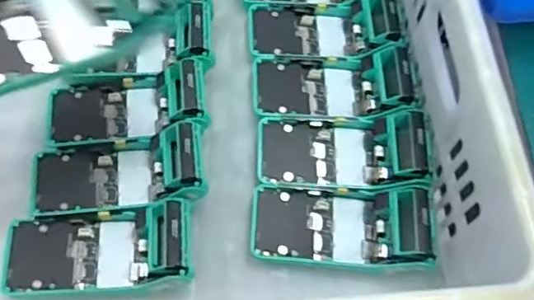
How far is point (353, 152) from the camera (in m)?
0.485
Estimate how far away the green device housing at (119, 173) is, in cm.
50.1
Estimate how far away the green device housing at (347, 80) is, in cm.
54.2
